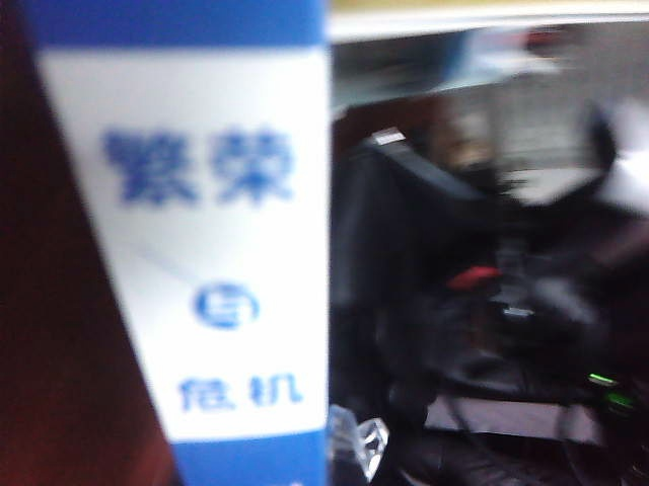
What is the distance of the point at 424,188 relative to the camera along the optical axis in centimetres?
23.4

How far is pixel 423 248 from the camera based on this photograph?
247mm

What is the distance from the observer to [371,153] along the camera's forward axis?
23.9 cm

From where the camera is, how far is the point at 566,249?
22.0cm

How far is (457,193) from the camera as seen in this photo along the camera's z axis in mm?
234

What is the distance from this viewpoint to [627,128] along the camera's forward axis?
0.194 meters

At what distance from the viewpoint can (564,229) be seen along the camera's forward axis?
0.220 m

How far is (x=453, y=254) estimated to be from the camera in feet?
0.782

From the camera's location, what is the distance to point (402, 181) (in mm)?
239
